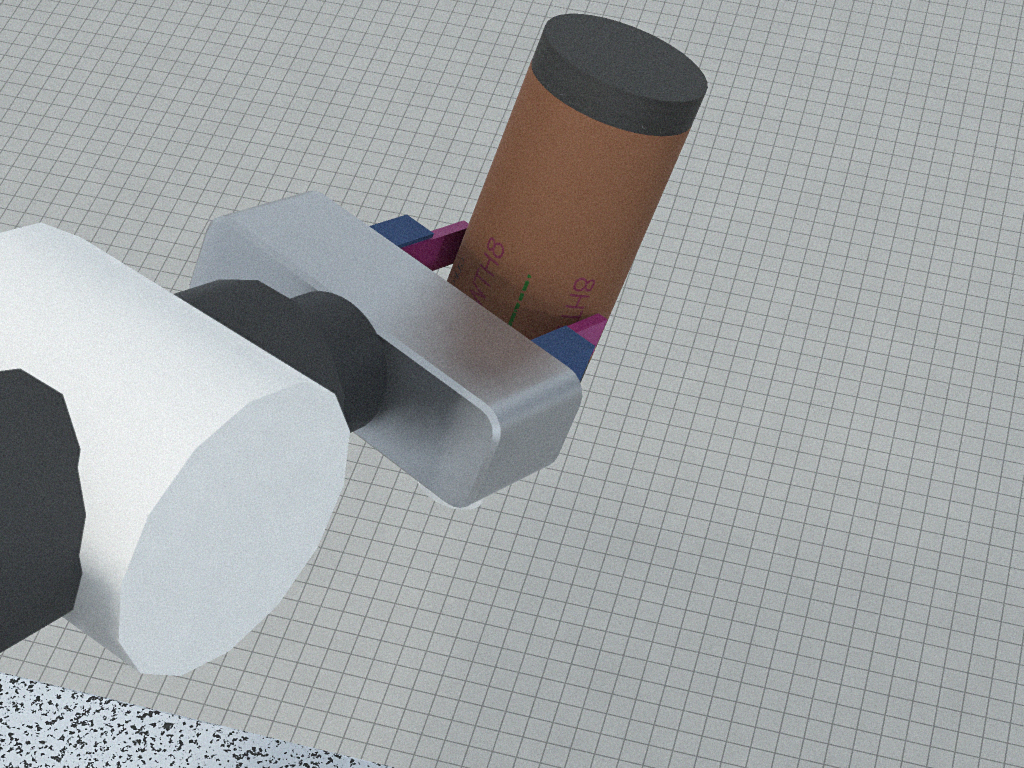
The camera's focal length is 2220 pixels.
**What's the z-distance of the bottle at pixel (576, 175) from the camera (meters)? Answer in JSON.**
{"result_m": 0.83}

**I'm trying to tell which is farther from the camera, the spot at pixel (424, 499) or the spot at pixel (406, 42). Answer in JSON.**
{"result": "spot at pixel (406, 42)"}

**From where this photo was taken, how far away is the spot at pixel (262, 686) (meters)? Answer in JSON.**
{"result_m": 2.16}

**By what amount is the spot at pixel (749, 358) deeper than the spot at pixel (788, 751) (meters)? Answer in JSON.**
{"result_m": 0.34}

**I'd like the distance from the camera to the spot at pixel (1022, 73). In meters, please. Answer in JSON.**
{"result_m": 2.79}

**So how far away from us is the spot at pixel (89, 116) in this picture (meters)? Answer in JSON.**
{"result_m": 2.72}

